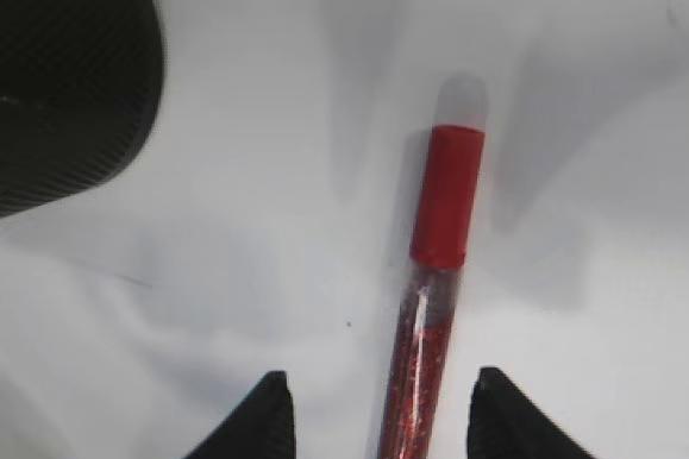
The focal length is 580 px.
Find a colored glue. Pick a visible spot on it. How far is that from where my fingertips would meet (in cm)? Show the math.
Where the fingertips would meet: pixel (377, 385), depth ≈ 12.1 cm
Colored glue: pixel (430, 356), depth ≈ 15.2 cm
Forward = object depth - fingertip depth = 15.2 - 12.1 = 3.1 cm
Right of the fingertips ≈ 1.3 cm
Down from the fingertips ≈ -0.1 cm
Straight-line distance = √(forward² + right² + down²) = √(3.1² + 1.3² + (-0.1)²) = 3.4 cm
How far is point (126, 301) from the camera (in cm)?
18.0
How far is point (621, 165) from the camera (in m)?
0.135
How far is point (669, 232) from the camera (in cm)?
13.8
